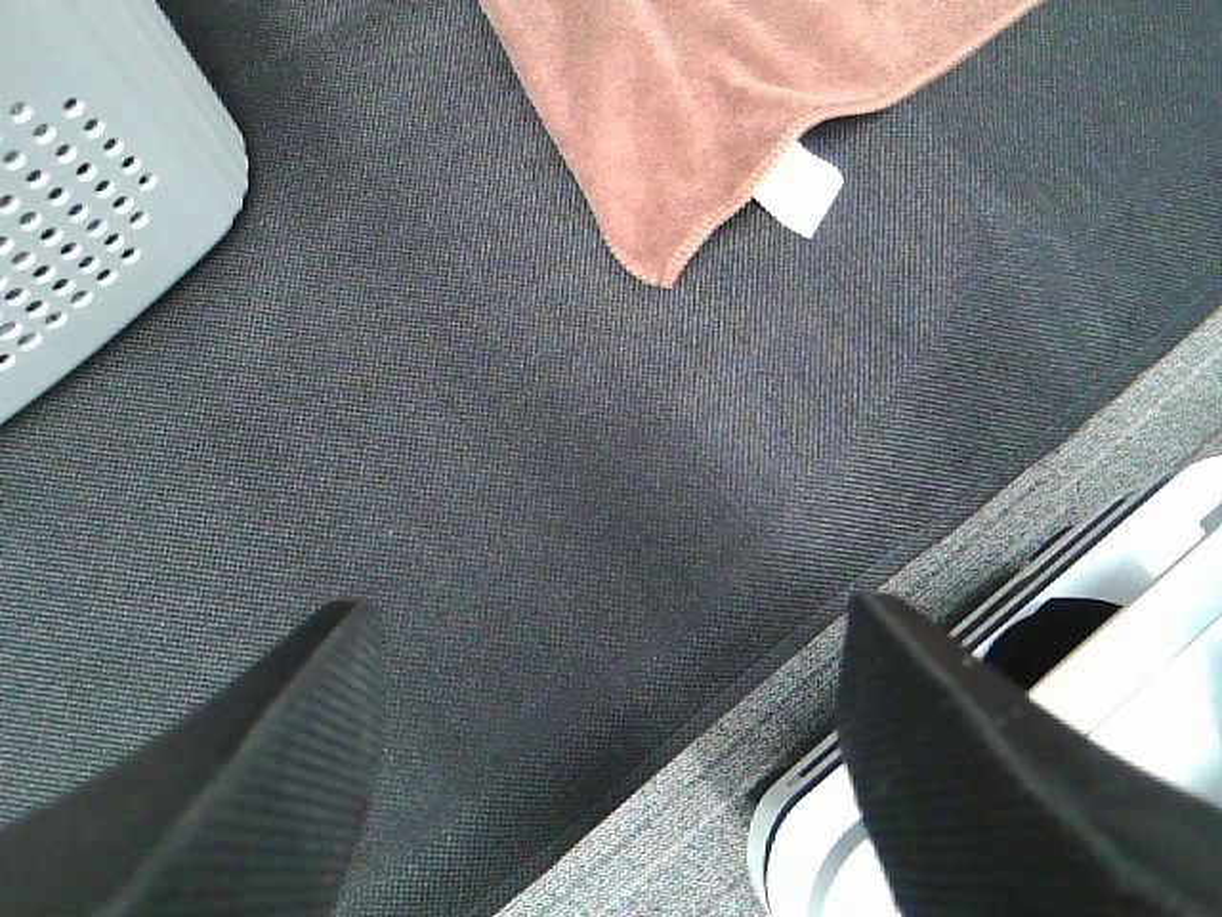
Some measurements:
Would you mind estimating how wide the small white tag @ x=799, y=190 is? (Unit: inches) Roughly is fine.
around 1 in
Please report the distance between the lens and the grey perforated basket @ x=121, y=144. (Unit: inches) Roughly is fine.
around 11 in
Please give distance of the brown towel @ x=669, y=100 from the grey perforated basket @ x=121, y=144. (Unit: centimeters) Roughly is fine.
around 19 cm
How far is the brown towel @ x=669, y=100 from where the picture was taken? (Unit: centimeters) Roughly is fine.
around 35 cm
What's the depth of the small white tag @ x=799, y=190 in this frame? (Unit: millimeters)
around 344 mm
